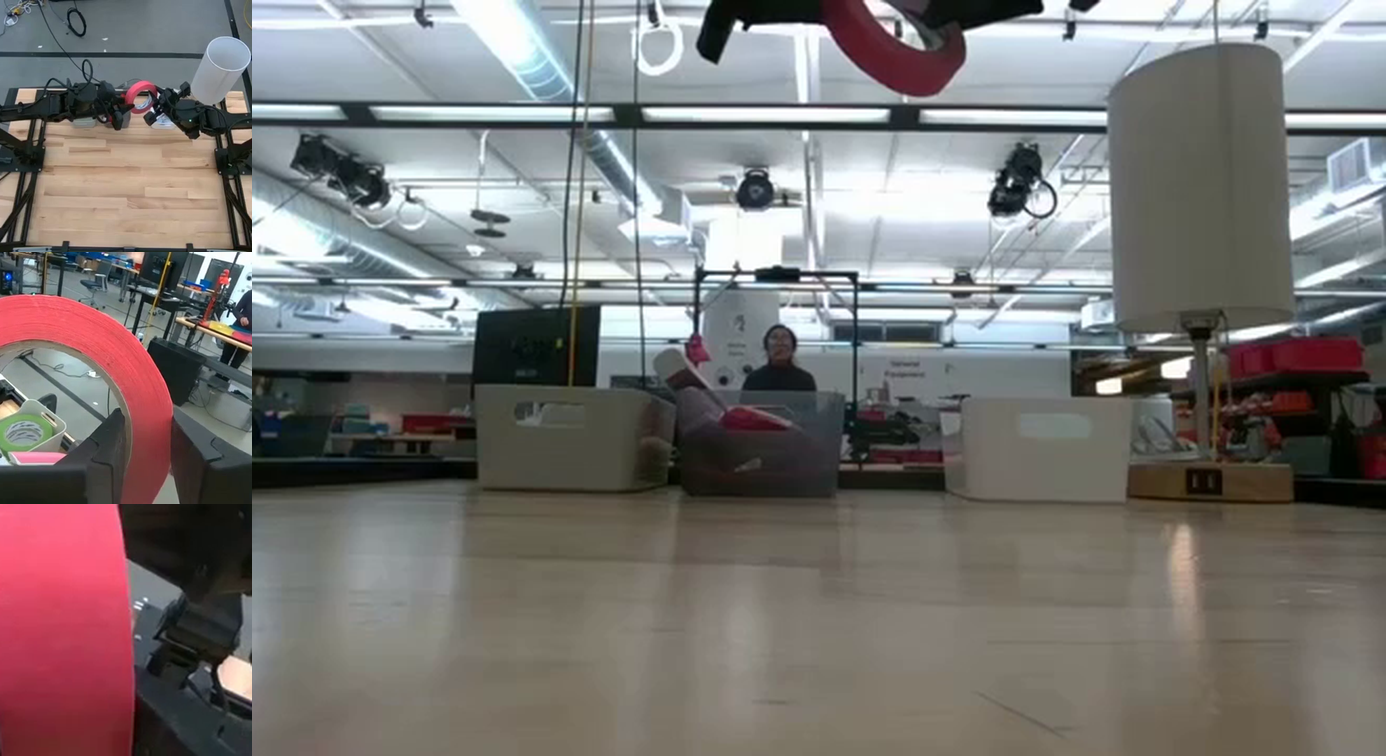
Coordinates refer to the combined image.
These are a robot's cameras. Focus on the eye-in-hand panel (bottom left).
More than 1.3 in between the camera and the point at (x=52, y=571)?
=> yes
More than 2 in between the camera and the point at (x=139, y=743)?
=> yes
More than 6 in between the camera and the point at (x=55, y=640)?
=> no
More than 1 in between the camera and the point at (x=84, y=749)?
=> yes
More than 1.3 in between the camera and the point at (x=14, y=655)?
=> yes
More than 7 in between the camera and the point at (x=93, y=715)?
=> no
